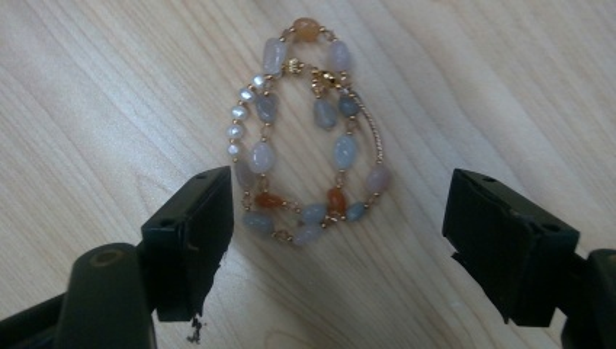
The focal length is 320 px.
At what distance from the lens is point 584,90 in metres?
0.124

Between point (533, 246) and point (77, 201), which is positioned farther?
point (77, 201)

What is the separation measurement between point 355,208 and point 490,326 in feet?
0.243

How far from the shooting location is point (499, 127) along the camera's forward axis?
123 mm

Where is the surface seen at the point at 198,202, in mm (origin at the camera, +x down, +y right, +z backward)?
(6, -25, -73)

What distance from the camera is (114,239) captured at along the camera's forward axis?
0.116 m

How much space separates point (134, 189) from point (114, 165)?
0.012 meters

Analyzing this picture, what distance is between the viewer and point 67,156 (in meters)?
0.114

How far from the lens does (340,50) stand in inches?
4.63

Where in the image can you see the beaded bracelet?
(304, 137)

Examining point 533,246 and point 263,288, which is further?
point 263,288

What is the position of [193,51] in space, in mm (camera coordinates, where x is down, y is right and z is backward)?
(-46, -42, -116)

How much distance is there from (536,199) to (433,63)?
0.068 metres

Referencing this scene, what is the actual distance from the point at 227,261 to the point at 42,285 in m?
0.067

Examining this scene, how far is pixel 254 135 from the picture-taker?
11.7 cm

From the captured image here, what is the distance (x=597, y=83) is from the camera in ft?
0.407

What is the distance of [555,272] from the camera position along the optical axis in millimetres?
65
